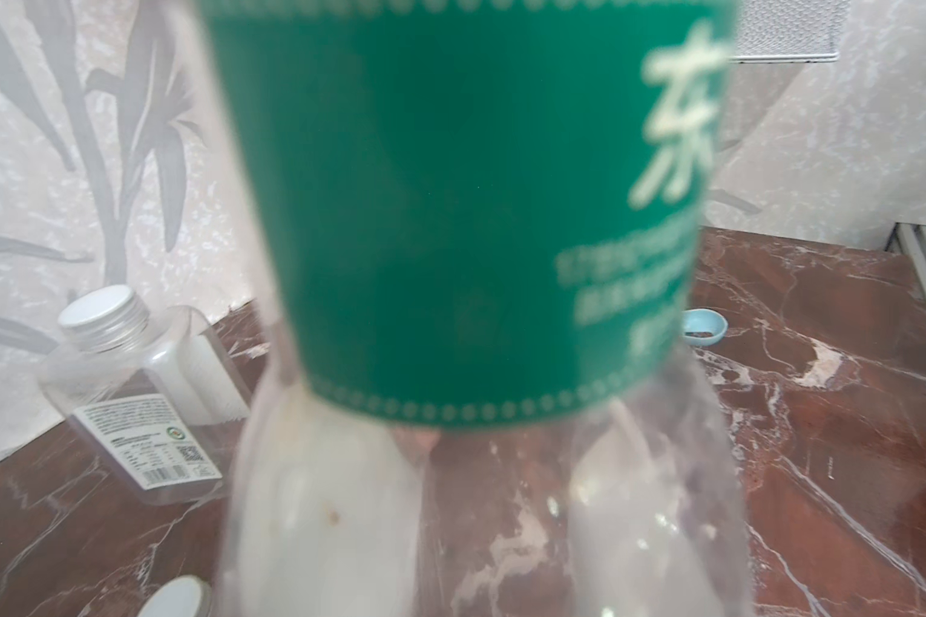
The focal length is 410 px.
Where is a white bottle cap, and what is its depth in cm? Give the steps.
Pixel: (180, 603)
Edge pixels: (147, 600), (210, 600)
Apparent size = 210 - 147 = 63 px
Real size: about 4.0 cm
Depth = focal length * real size / apparent size = 410 * 4.0 / 63 = 26.0 cm
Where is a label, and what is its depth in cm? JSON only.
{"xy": [139, 430], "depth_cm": 27.9}
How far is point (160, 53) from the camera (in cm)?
45.9
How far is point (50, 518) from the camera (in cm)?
32.2
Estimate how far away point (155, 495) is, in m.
0.309
